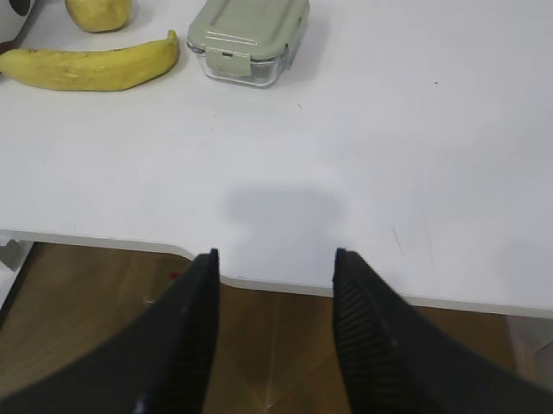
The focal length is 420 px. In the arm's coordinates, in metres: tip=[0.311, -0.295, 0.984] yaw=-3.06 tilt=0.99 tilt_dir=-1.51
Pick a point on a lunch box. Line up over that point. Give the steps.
Lunch box: at (249, 39)
Going straight down, the gripper lands at: (263, 383)
Offset right in the image ≈ -0.013 m
Offset up in the image ≈ 0.298 m
Image right, in the arm's axes = (cos(yaw), sin(yaw)) = (cos(-3.06), sin(-3.06)) = (-0.997, -0.082)
Image up, in the arm's axes = (-sin(yaw), cos(yaw)) = (0.082, -0.997)
Move = offset right * image right + offset up * image up = -0.013 * (-0.997, -0.082) + 0.298 * (0.082, -0.997) = (0.037, -0.296) m
New position = tip + move = (0.311, -0.295) + (0.037, -0.296) = (0.348, -0.591) m
Distance to move = sqrt(0.037^2 + (-0.296)^2) = 0.298 m
Already lined up (within 0.02 m)? 0.298 >= 0.02, so no
